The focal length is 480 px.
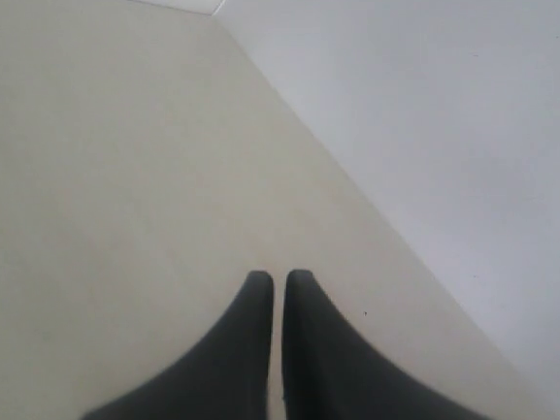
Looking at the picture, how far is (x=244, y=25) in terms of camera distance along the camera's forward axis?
73.5 centimetres

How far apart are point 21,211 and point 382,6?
517 mm

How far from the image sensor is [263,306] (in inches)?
3.77

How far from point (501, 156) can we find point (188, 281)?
17.69 inches

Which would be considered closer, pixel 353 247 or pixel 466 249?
pixel 353 247

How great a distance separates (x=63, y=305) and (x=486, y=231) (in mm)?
544

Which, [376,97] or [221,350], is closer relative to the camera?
[221,350]

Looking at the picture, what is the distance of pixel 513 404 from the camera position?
23.39 inches

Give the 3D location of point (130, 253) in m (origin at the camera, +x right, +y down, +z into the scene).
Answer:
(-0.107, 0.031, 0.347)

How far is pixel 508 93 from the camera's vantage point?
591 millimetres

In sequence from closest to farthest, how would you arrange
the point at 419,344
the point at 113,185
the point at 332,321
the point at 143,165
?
1. the point at 332,321
2. the point at 113,185
3. the point at 143,165
4. the point at 419,344

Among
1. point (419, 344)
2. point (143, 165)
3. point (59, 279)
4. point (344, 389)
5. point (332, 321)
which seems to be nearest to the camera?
point (344, 389)

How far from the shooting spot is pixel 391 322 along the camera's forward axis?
528 millimetres

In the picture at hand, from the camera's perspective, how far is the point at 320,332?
0.09 meters

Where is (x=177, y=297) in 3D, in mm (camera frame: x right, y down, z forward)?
(-74, 63, 349)

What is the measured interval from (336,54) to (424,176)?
213 mm

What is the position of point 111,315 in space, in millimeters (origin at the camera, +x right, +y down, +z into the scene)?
(-106, 66, 305)

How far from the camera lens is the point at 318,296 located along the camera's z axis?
0.10 m

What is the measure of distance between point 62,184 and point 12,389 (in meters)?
0.15

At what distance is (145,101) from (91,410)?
0.31 meters

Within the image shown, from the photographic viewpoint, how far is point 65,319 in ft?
0.93

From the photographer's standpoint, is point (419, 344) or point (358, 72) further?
point (358, 72)

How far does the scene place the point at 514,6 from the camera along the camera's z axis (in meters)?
0.56
